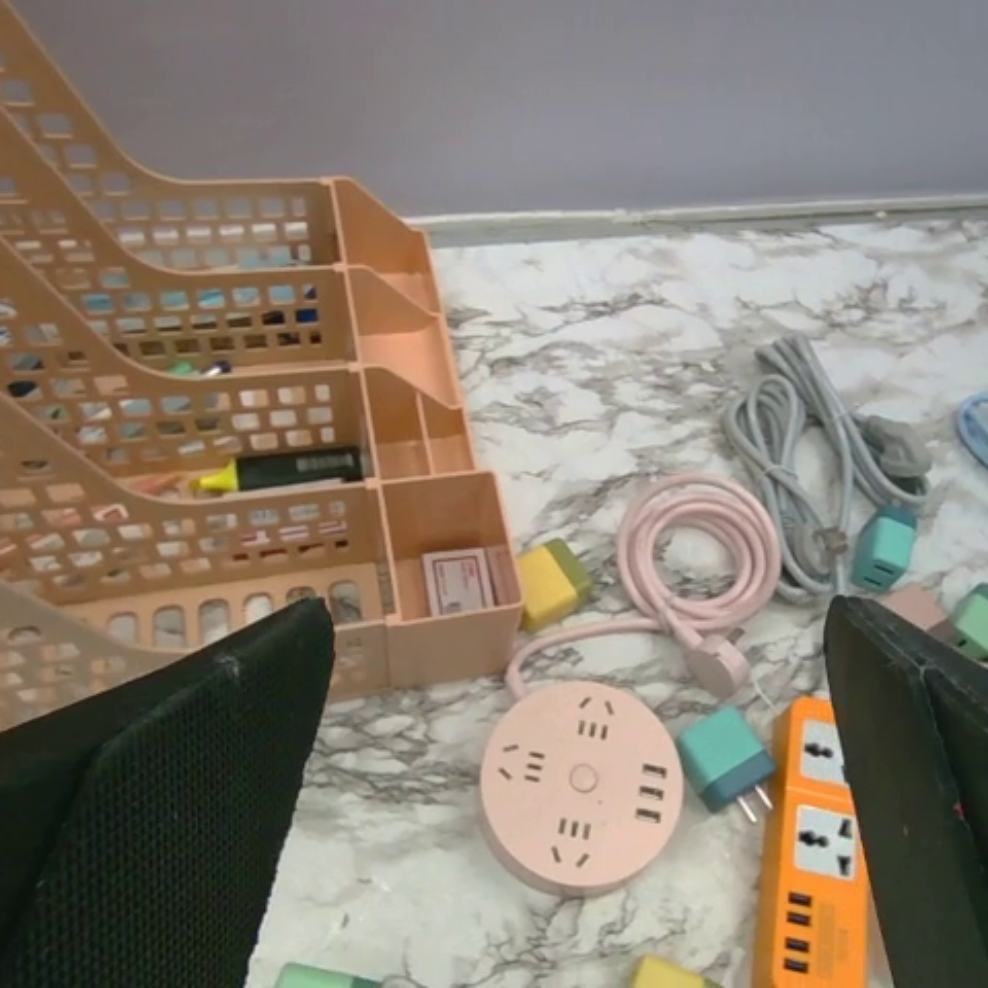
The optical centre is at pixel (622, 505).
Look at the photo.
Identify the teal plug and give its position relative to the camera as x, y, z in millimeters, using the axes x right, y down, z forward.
[59, 139, 493]
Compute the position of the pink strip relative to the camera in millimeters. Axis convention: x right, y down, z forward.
[-21, 147, 467]
